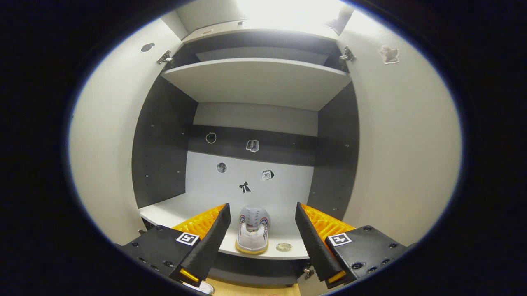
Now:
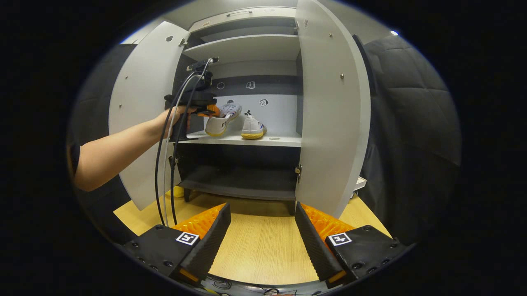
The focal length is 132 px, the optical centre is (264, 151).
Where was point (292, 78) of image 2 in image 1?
[310, 140]
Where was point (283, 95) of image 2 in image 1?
[295, 166]
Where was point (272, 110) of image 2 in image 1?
[278, 187]
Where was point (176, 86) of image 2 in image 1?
[140, 136]
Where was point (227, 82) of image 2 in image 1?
[220, 133]
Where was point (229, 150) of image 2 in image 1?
hidden
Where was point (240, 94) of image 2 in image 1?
[236, 157]
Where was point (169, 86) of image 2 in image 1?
[127, 138]
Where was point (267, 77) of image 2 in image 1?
[278, 136]
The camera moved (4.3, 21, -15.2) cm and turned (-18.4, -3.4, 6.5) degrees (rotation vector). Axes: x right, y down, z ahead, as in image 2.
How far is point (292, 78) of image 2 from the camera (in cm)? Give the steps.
In image 1: (310, 140)
Lens distortion: too large to triangulate
Depth ≈ 54.5 cm
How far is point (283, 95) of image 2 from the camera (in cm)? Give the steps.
In image 1: (295, 166)
Lens distortion: too large to triangulate
Depth ≈ 57.7 cm
